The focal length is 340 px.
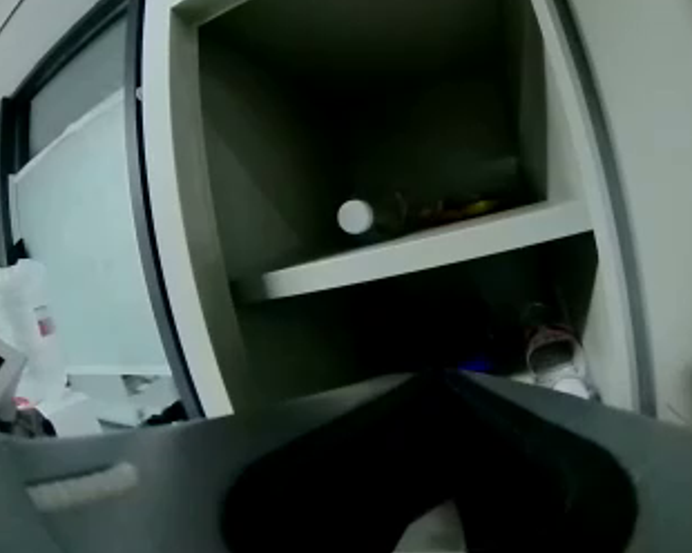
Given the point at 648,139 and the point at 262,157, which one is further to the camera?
the point at 262,157

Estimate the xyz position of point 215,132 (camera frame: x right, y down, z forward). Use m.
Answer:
(-0.118, -0.119, 0.279)

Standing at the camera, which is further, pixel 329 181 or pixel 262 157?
pixel 329 181

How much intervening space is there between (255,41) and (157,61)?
0.435 ft

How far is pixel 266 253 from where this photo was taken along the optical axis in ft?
1.09

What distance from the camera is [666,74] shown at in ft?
0.21

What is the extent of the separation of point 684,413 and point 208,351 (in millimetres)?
262

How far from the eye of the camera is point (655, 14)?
56 millimetres

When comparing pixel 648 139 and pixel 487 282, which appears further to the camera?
pixel 487 282

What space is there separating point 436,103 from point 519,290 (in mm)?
329

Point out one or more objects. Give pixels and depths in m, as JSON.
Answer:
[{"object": "locker", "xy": [376, 74], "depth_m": 0.414}]

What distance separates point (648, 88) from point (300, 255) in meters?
0.35

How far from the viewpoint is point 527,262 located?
0.47 metres

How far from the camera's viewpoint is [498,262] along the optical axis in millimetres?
491

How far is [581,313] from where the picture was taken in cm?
28.1

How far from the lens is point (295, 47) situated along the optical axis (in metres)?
0.32

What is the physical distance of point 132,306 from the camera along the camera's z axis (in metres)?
1.32

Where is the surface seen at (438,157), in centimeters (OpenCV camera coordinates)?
(13.8, -18.3, 48.3)
